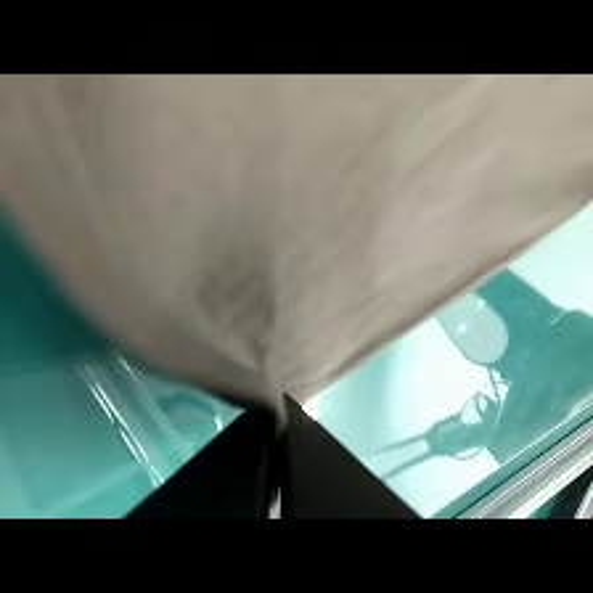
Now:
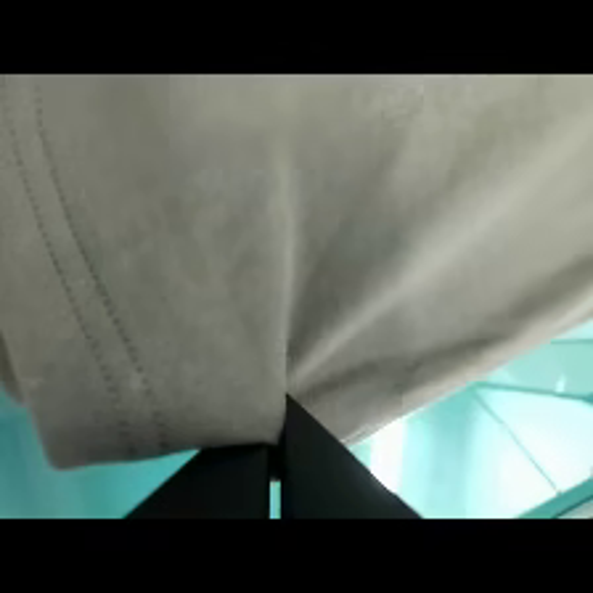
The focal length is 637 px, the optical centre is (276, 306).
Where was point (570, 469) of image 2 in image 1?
[461, 478]
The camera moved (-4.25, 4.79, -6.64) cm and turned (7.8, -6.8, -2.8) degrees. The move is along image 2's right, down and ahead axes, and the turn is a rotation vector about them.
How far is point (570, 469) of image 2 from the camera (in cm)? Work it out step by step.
In image 1: (461, 478)
Lens distortion: small
Corrected for the turn = (461, 478) rotated by (-7.8, 6.8, 2.8) degrees = (546, 597)
Parallax in y = 597 - 469 = 128 px
Pixels from centre = 597 - 306 = 291 px
Depth = (focal length * move down - pixels from centre * move ahead) / parallax = (637 * 4.79 - 291 * (-6.64)) / 128 = (3051.23 - (-1932.24)) / 128 = 4983.47 / 128 = 38.9 cm
